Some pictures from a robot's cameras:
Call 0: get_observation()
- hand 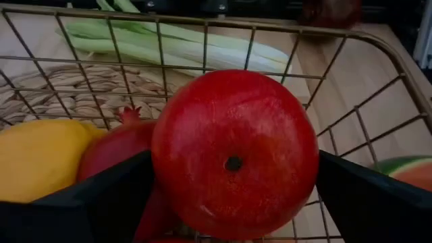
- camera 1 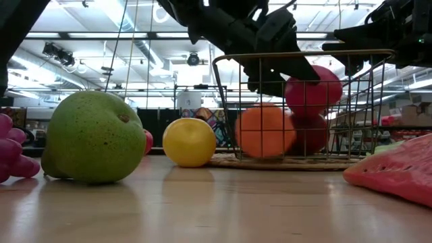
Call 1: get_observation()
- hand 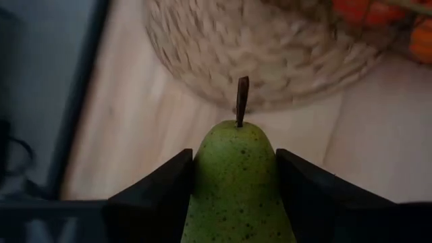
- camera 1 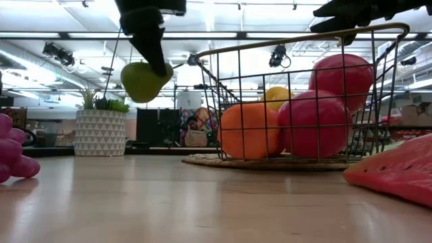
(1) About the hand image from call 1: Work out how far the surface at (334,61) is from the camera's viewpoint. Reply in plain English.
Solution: Along the camera's viewing axis, the surface at (334,61) is 23.4 cm out.
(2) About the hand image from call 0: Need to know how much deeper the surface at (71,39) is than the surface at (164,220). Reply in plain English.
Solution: The surface at (71,39) is farther from the camera than the surface at (164,220) by 16.2 cm.
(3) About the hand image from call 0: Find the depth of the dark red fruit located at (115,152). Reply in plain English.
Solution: The camera is separated from the dark red fruit located at (115,152) by 13.0 cm.
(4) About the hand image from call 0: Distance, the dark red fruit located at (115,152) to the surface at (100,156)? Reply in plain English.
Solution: The segment joining the dark red fruit located at (115,152) and the surface at (100,156) has a length of 1.0 cm.
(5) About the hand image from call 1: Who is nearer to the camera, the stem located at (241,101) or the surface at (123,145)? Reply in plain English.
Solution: Between the stem located at (241,101) and the surface at (123,145), the one more in the foreground is the stem located at (241,101).
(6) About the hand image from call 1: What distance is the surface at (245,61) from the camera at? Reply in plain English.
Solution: From where the picture was taken, the surface at (245,61) is about 27.0 cm away.
